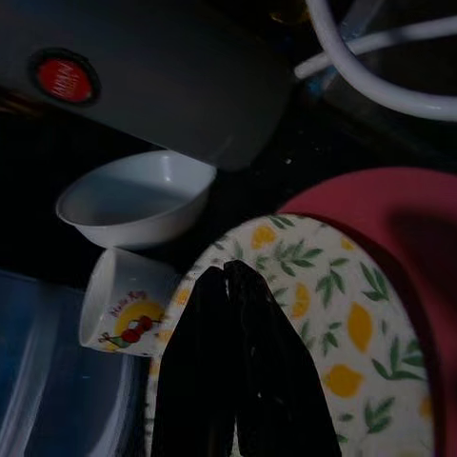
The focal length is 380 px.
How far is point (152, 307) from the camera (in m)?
0.31
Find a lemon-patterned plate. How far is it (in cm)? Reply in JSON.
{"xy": [338, 325], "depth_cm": 17.2}
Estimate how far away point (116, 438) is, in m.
0.35
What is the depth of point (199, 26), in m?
0.27
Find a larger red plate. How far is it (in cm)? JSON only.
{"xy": [443, 248], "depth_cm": 14.0}
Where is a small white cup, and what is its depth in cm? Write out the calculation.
Pixel: (124, 308)
Endpoints: (110, 352), (142, 256)
Span in pixels = √((142 − 110)² + (352 − 256)²) = 101 px
Physical span ≈ 8.3 cm
Distance = focal length × physical span ÷ span in pixels = 380 × 8.3 ÷ 101 = 31.2 cm
